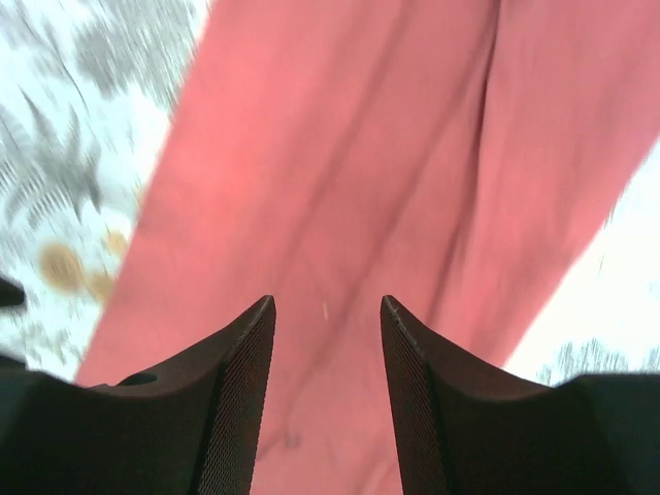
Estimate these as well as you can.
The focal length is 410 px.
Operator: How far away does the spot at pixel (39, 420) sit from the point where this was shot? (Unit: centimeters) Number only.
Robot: 3
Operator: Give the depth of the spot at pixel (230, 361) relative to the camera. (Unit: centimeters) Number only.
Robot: 9
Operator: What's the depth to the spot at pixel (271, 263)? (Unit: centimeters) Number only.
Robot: 27
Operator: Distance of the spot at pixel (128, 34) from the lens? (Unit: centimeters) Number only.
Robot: 26
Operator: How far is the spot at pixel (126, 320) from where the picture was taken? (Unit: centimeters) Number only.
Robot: 31
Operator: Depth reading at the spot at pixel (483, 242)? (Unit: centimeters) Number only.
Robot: 24
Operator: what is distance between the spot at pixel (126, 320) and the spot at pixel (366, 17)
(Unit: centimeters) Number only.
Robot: 27
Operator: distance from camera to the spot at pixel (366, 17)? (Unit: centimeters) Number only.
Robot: 23
